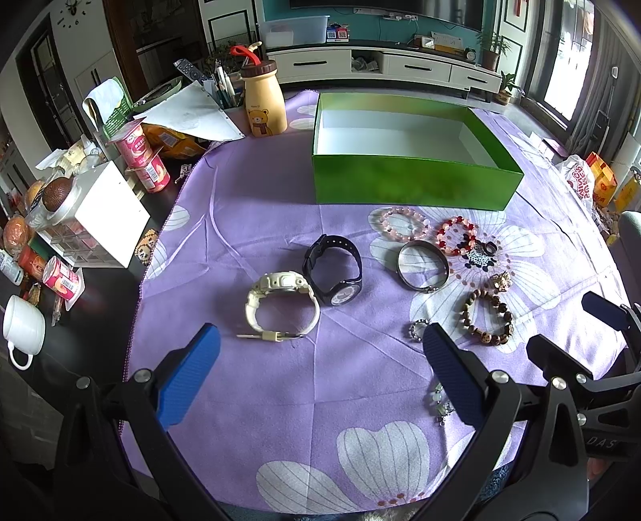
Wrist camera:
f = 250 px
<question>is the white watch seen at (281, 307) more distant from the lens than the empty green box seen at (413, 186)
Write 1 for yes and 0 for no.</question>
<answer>0</answer>
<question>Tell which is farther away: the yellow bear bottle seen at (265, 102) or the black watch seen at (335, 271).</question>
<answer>The yellow bear bottle.</answer>
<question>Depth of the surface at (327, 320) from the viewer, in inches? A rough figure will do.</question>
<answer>9 inches.</answer>
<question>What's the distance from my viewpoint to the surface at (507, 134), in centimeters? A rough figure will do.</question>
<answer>43 centimeters.</answer>
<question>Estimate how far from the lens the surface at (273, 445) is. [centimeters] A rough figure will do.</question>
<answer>16 centimeters.</answer>
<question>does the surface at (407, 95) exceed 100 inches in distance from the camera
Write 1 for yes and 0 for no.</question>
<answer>0</answer>
